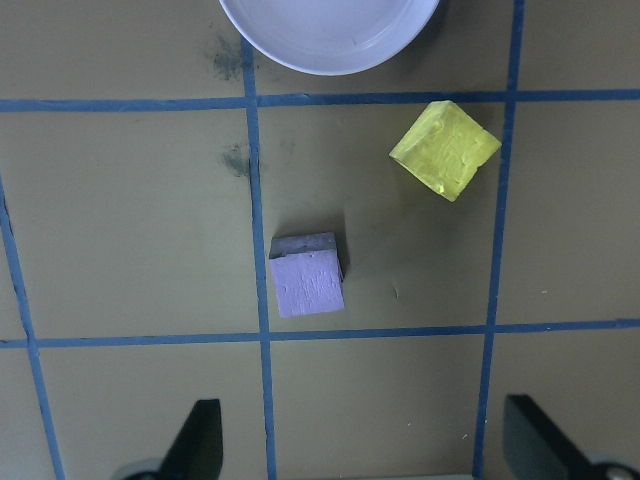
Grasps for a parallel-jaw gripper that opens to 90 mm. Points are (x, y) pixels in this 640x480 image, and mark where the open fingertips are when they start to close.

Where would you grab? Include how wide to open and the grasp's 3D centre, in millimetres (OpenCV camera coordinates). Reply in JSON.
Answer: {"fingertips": [[412, 184], [472, 114]], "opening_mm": 78, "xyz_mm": [102, -77, 409]}

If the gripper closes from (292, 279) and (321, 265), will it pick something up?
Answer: No

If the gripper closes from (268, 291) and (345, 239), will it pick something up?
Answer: Yes

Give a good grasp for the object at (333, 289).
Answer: [[264, 276], [349, 267]]

